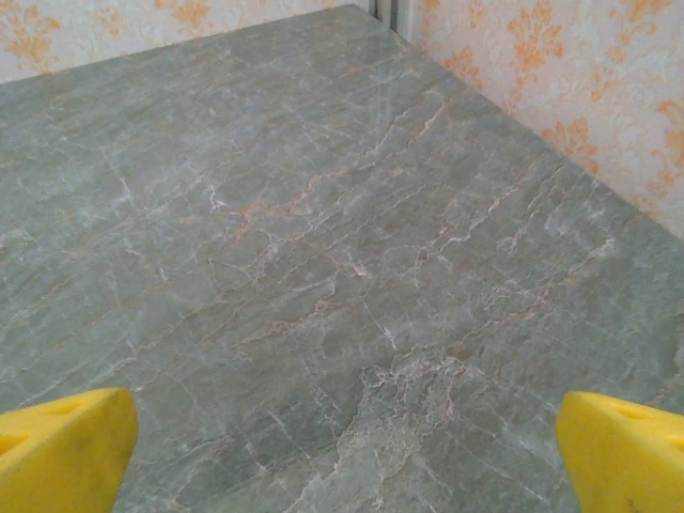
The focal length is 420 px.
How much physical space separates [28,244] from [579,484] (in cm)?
28.7

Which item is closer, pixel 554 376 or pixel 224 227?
pixel 554 376

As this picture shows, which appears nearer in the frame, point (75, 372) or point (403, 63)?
point (75, 372)

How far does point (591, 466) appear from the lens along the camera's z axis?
82mm

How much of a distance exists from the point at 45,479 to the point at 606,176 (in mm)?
352

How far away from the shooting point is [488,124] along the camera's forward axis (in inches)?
12.01

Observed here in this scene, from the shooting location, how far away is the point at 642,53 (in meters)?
0.257

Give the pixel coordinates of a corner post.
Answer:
(387, 13)

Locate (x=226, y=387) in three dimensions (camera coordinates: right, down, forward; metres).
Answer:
(-0.053, 0.059, 0.184)

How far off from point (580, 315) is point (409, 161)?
0.458 feet

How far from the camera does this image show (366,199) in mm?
257

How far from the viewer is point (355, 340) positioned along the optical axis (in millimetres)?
197

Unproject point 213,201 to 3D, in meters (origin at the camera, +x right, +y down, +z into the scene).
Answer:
(-0.083, -0.032, 0.261)

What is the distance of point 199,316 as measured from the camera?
207 millimetres

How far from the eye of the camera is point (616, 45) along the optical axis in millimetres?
269

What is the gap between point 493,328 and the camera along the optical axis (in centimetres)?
19.9

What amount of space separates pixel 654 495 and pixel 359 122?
0.926 ft
